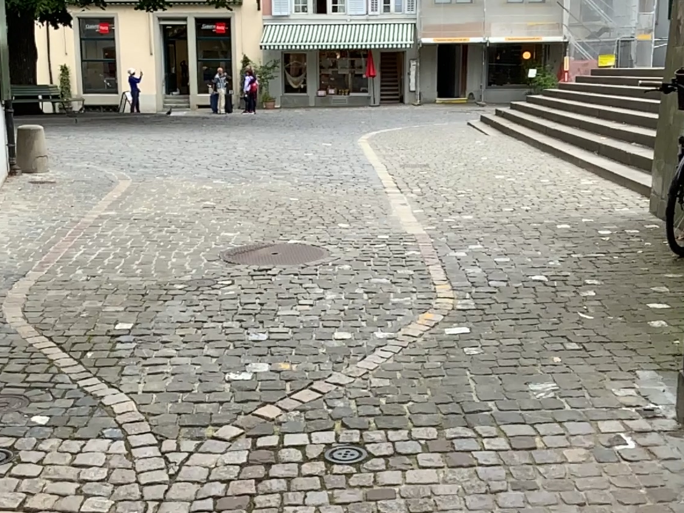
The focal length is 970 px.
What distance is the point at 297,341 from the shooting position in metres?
4.42

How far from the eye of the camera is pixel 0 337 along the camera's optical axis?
4446mm

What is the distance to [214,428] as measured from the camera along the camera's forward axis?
3487 mm

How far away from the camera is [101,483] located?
3.07m

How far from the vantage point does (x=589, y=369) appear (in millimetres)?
4013

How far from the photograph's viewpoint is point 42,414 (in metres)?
3.57

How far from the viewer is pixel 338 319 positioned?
4.76 m

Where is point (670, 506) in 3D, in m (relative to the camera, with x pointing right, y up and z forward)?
(0.96, -0.72, 2.86)

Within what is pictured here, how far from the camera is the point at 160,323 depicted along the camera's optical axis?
4656 millimetres

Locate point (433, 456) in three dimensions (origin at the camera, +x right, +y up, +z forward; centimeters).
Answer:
(30, -66, 323)

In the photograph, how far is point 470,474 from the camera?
3090 millimetres
